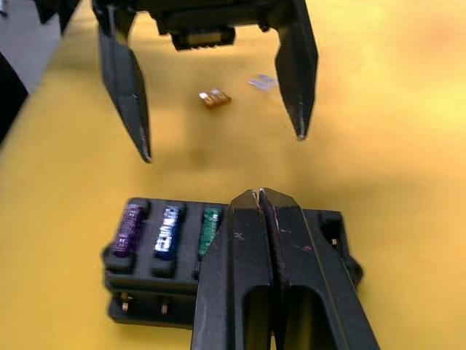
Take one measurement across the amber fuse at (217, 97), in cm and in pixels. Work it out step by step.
Actual span ≈ 1.7 cm
Endpoints: (203, 101), (226, 95)
Span in the image = √((226 - 203)² + (101 - 95)²) = 24 px
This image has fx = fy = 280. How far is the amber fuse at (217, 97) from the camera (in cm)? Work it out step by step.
Depth = focal length · actual span / span in the image = 280 · 1.7 / 24 = 19.8 cm
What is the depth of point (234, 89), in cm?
20.5
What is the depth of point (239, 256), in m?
0.06
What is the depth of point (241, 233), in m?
0.07
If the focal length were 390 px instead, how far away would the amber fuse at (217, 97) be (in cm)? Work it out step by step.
Depth = focal length · actual span / span in the image = 390 · 1.7 / 24 = 27.6 cm
